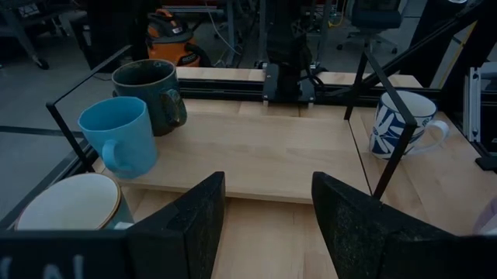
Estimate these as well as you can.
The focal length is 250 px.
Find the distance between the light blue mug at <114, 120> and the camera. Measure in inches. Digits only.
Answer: 14.7
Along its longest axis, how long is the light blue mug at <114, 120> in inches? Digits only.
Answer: 4.7
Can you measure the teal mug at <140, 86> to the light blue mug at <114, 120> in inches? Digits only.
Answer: 2.6
